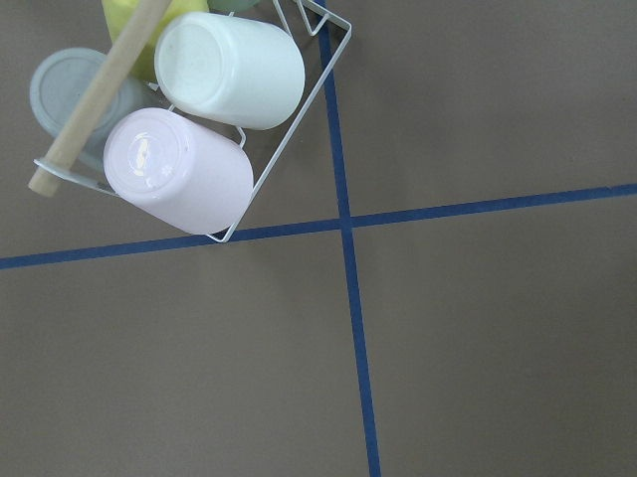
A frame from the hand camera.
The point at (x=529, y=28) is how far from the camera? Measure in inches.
16.4 inches
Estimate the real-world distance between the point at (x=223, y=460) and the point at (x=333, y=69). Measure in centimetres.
36.9 centimetres
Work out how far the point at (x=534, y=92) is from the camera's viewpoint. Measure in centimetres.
41.5 centimetres
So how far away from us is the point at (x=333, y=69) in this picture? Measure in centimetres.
42.5 centimetres
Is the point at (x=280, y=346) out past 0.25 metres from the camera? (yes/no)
yes
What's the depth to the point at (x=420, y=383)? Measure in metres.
0.409 metres
